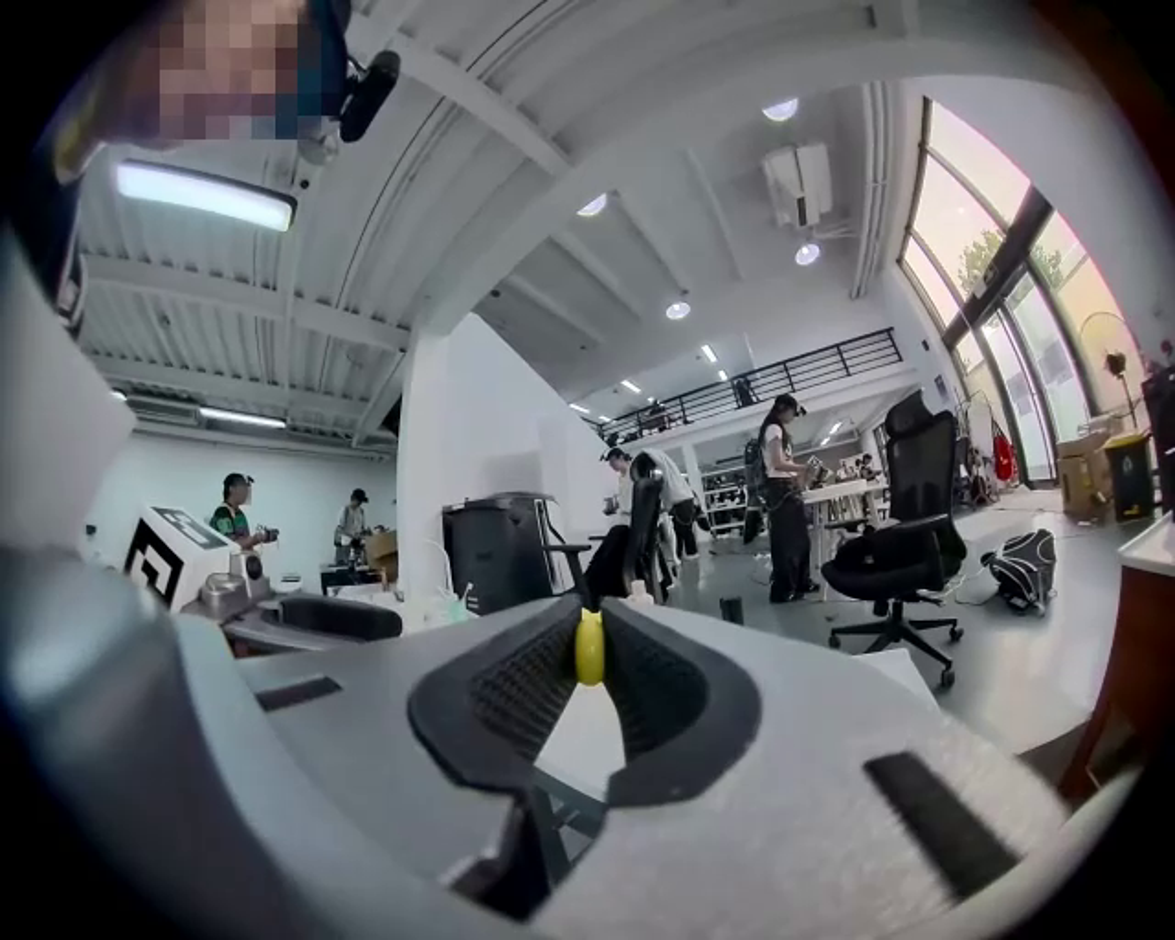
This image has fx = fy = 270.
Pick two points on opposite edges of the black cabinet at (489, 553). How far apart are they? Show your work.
Physical span ≈ 75.7 cm
Opposite edges: (448, 562), (562, 539)
Span in the image = √((562 - 448)² + (562 - 539)²) = 116 px
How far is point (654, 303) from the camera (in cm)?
619.9
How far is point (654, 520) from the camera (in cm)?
139.9
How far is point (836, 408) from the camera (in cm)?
438.1
